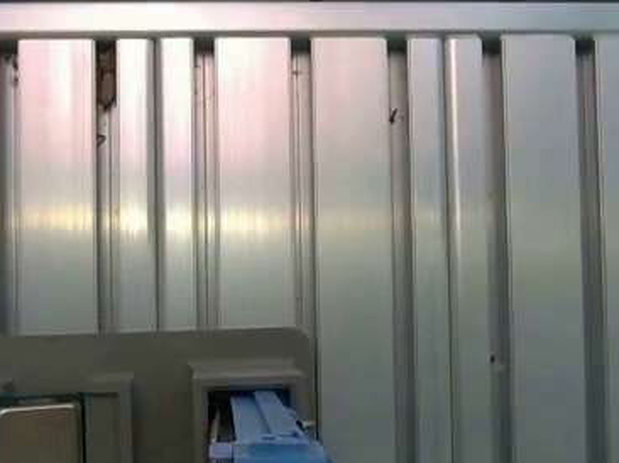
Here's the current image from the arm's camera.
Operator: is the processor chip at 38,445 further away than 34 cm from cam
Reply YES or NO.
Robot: NO
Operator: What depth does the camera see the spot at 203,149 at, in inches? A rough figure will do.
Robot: 11 in
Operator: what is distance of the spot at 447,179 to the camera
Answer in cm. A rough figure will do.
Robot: 29 cm
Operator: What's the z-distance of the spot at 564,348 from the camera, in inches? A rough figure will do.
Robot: 11 in
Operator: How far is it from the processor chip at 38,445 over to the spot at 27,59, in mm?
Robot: 153 mm
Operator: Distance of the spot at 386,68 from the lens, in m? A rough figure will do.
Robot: 0.29 m
